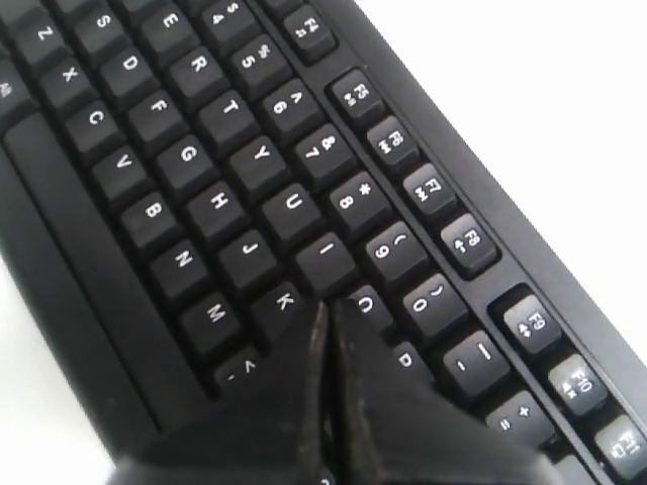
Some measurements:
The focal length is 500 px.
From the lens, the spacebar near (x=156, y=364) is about 148 millimetres away.
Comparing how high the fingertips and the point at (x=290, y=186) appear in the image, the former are lower.
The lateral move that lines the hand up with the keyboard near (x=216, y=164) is 35 millimetres left.
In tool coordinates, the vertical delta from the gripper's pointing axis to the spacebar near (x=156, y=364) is 17 millimetres down.
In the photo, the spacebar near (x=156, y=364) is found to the left of the gripper.
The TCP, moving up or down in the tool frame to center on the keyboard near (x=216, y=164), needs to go 35 millimetres up.
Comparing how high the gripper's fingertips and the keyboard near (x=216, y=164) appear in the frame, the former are lower.
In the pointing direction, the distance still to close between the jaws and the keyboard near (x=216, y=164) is 55 millimetres.
